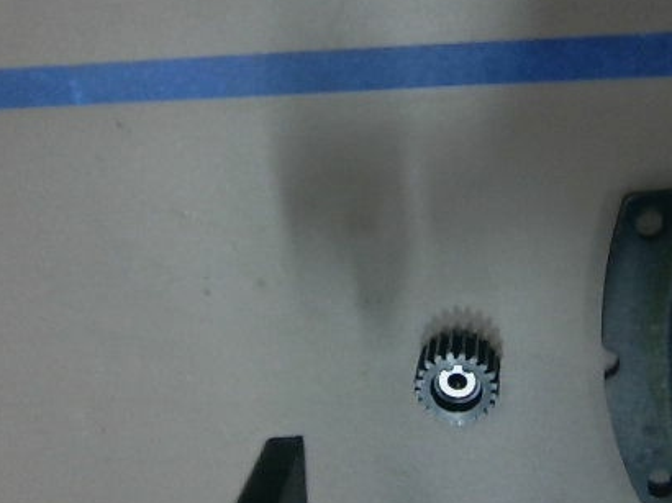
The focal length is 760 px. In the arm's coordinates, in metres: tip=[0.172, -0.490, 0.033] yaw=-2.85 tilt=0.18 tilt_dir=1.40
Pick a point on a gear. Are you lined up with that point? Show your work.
Gear: at (456, 377)
Going straight down, the gripper lands at: (500, 379)
Error right in the picture ≈ -0.012 m
Error up in the picture ≈ -0.001 m
Picture right, in the arm's axes = (cos(yaw), sin(yaw)) = (cos(-2.85), sin(-2.85)) = (-0.958, -0.287)
Picture up, in the arm's axes = (-sin(yaw), cos(yaw)) = (0.287, -0.958)
Move = error right × picture right + error up × picture up = -0.012 × (-0.958, -0.287) + (-0.001) × (0.287, -0.958) = (0.011, 0.004) m
Target = tip + move = (0.172, -0.490) + (0.011, 0.004) = (0.183, -0.486) m
Distance to move = √(0.011² + 0.004²) = 0.012 m
Lined up (within 0.02 m)? 0.012 < 0.02, so yes
